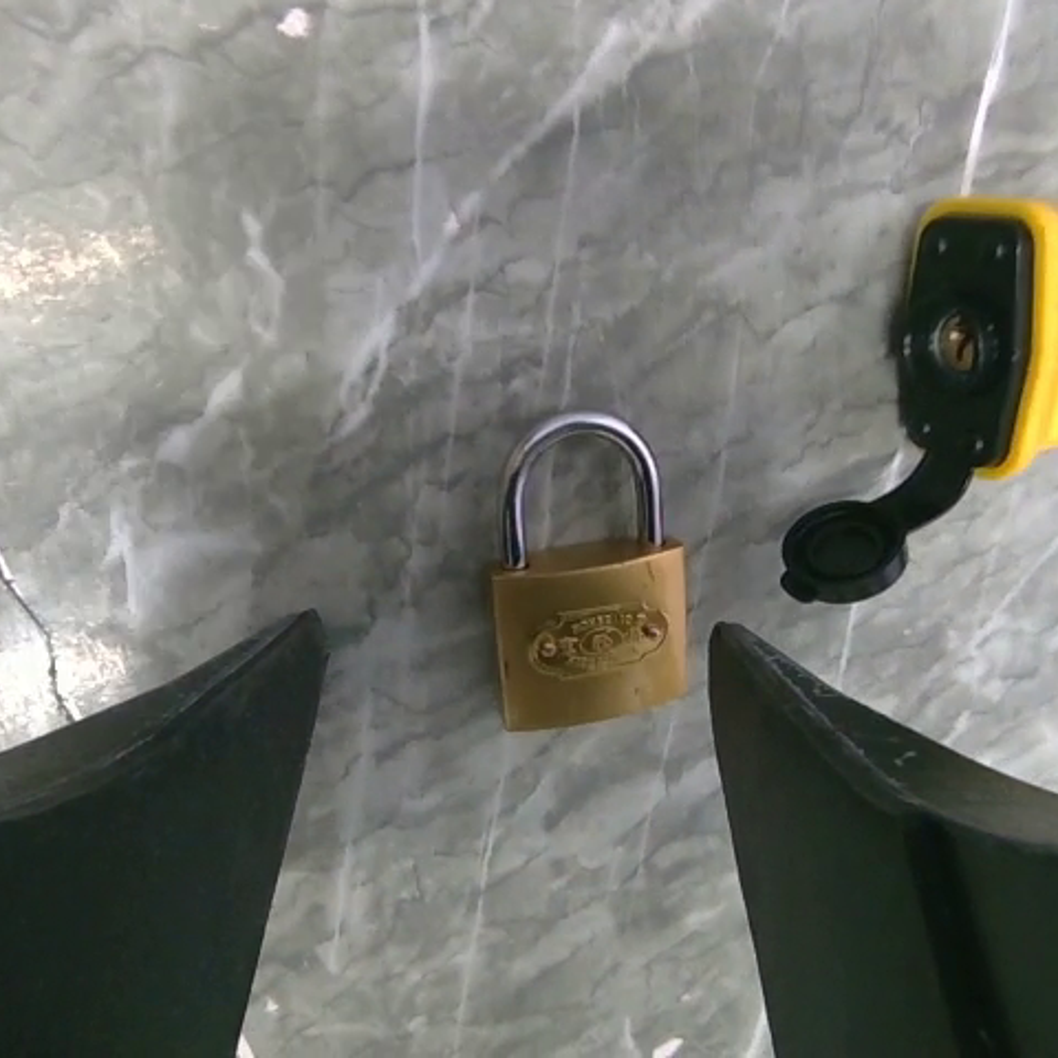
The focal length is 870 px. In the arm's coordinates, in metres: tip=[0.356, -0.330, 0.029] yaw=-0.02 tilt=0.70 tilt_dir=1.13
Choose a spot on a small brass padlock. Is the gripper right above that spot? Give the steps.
Small brass padlock: pixel (587, 616)
Where the gripper would land: (504, 625)
Error right in the picture ≈ 0.014 m
Error up in the picture ≈ 0.001 m
Picture right, in the arm's axes = (cos(yaw), sin(yaw)) = (cos(-0.02), sin(-0.02)) = (1.000, -0.020)
Picture up, in the arm's axes = (-sin(yaw), cos(yaw)) = (0.020, 1.000)
Move = error right × picture right + error up × picture up = 0.014 × (1.000, -0.020) + 0.001 × (0.020, 1.000) = (0.014, 0.001) m
Target = tip + move = (0.356, -0.330) + (0.014, 0.001) = (0.370, -0.329) m
Distance to move = √(0.014² + 0.001²) = 0.014 m
Lined up (within 0.02 m)? 0.014 < 0.02, so yes
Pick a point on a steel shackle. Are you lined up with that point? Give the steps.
Steel shackle: pixel (598, 424)
Where the gripper would land: (504, 625)
Error right in the picture ≈ 0.018 m
Error up in the picture ≈ 0.034 m
Picture right, in the arm's axes = (cos(yaw), sin(yaw)) = (cos(-0.02), sin(-0.02)) = (1.000, -0.020)
Picture up, in the arm's axes = (-sin(yaw), cos(yaw)) = (0.020, 1.000)
Move = error right × picture right + error up × picture up = 0.018 × (1.000, -0.020) + 0.034 × (0.020, 1.000) = (0.019, 0.034) m
Target = tip + move = (0.356, -0.330) + (0.019, 0.034) = (0.375, -0.296) m
Distance to move = √(0.019² + 0.034²) = 0.039 m
Lined up (within 0.02 m)? 0.039 ≥ 0.02, so no
